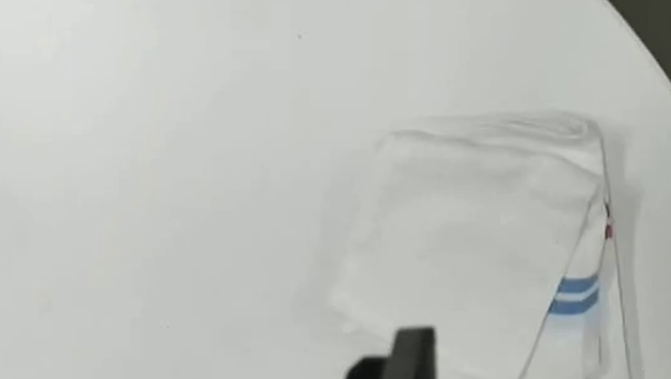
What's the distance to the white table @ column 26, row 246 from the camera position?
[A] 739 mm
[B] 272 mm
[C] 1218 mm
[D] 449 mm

A

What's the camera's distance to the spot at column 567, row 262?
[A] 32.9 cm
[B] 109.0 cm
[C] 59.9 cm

C

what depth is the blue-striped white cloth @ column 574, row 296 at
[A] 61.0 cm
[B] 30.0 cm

A

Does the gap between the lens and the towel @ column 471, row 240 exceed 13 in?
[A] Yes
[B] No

A

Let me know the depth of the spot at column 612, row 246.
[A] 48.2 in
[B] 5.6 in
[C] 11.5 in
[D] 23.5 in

D

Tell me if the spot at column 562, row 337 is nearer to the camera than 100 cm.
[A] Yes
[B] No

A

